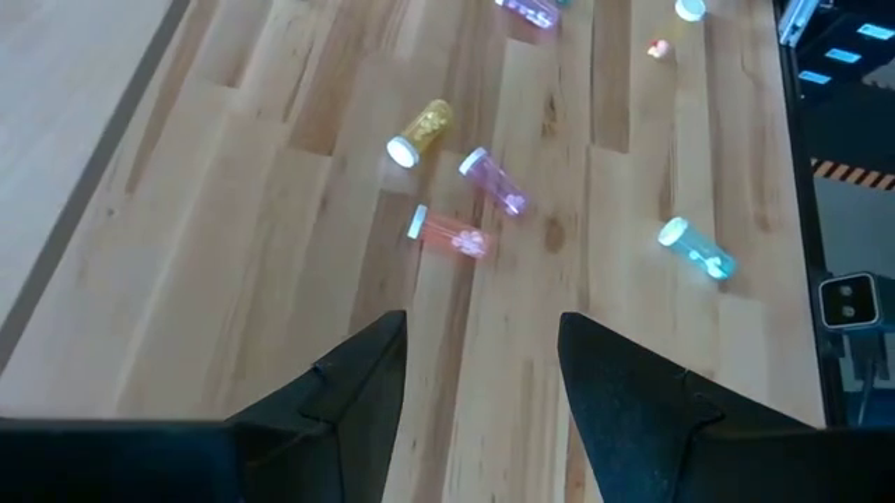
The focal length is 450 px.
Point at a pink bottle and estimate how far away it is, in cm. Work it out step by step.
Location: (492, 182)
Edge pixels: (467, 156), (522, 211)
Span in the image = √((522 - 467)² + (211 - 156)²) = 78 px
True span ≈ 6.5 cm
Distance = focal length × true span / span in the image = 450 × 6.5 / 78 = 37.5 cm
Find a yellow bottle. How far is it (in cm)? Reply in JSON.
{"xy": [418, 133], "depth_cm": 38.7}
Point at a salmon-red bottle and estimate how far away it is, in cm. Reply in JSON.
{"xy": [448, 234], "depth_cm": 37.0}
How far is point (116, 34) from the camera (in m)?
0.21
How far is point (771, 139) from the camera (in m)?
0.47
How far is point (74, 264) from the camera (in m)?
0.32
